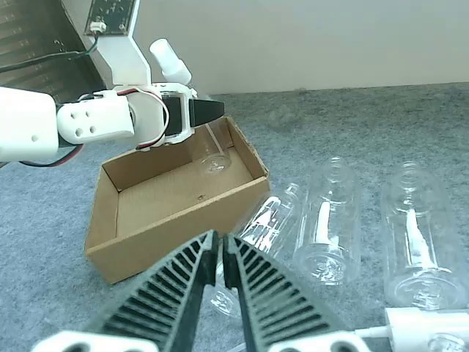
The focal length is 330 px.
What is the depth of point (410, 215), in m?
0.243
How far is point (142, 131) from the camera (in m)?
0.243
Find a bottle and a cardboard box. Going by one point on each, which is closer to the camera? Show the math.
Bottle: pixel (326, 256), depth ≈ 23.4 cm
Cardboard box: pixel (157, 197), depth ≈ 35.1 cm
Comparison: 23.4 < 35.1
Closer to the camera: bottle
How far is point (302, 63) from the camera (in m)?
0.436
